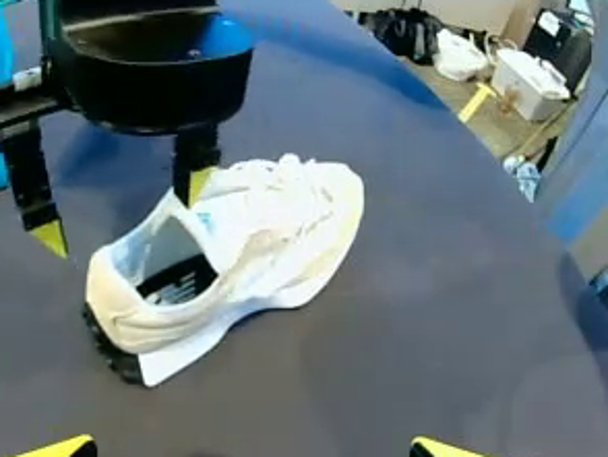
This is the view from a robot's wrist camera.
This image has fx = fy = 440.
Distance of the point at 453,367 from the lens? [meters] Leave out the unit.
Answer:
0.387
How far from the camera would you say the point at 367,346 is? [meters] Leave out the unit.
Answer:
0.386
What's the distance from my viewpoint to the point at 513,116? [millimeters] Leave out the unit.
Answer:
2243
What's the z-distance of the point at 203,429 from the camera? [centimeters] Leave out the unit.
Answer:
31.5
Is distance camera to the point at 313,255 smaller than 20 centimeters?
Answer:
no
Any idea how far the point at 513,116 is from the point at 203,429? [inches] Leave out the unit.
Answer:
96.6
